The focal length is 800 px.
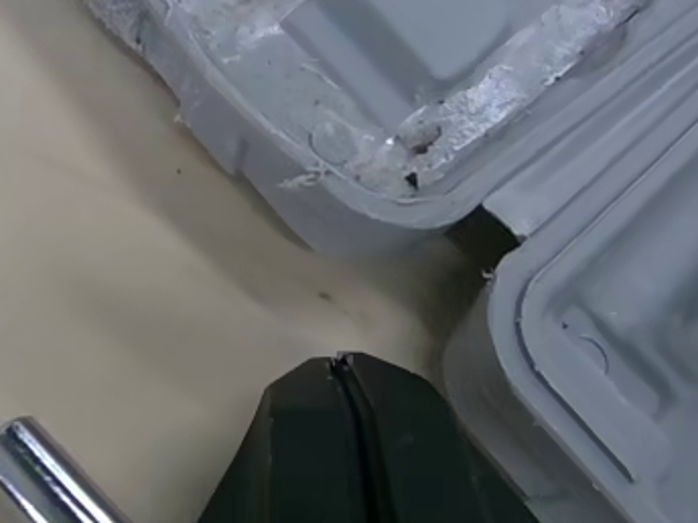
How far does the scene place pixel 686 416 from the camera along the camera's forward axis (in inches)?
5.02

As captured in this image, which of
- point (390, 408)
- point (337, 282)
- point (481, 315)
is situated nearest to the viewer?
point (390, 408)

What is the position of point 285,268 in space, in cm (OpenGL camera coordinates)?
(-1.0, -0.1, -12.5)

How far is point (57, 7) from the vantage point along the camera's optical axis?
132mm

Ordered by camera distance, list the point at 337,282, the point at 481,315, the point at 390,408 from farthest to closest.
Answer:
1. the point at 337,282
2. the point at 481,315
3. the point at 390,408

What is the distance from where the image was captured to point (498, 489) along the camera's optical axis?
0.221ft

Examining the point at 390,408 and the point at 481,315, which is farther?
the point at 481,315

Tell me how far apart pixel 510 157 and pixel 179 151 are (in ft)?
0.169

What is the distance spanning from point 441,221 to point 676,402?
5.1cm

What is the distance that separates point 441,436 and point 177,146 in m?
0.076

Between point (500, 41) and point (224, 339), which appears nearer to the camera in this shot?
point (224, 339)

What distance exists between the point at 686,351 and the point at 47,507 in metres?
0.101

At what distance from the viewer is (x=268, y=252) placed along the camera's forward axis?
0.126 m

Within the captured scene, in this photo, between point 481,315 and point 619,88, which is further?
point 619,88

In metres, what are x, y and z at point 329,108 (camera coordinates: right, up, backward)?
(-0.004, 0.025, -0.132)

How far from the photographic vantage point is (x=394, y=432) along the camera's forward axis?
71 millimetres

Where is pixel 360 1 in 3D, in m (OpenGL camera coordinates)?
(0.001, 0.045, -0.141)

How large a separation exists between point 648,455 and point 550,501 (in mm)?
14

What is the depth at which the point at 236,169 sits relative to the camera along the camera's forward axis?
117 mm

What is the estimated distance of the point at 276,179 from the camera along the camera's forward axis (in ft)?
0.368

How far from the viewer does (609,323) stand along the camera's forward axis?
12.8 cm

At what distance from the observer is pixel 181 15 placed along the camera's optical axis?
113mm
